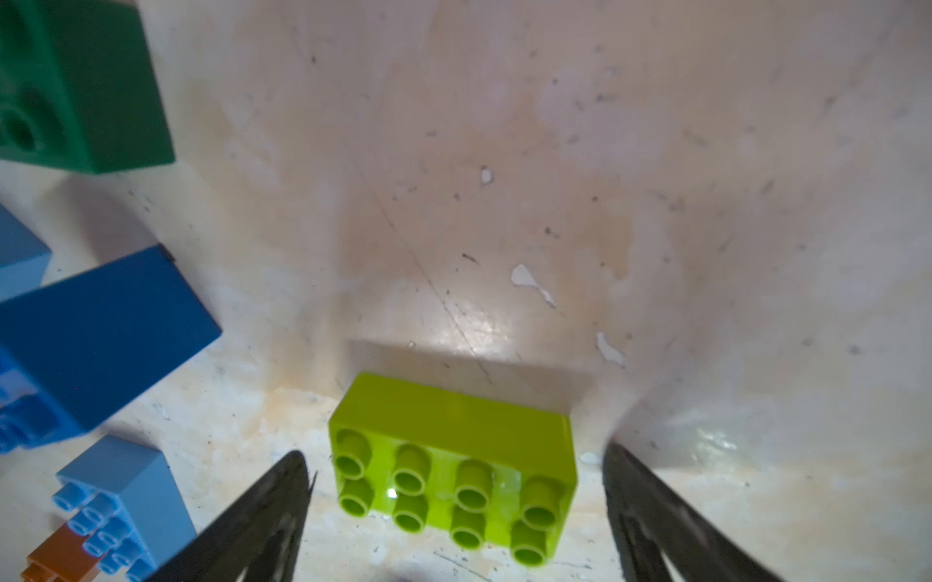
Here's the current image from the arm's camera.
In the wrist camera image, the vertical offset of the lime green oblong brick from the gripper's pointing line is 1.2 cm up.
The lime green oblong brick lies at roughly 8.3 cm from the camera.
